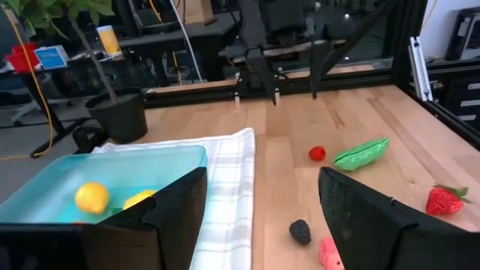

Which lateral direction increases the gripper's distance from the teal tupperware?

right

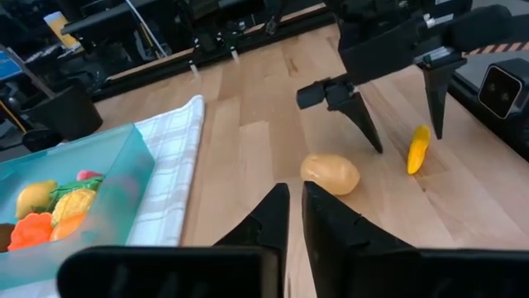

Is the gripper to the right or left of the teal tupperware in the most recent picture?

right

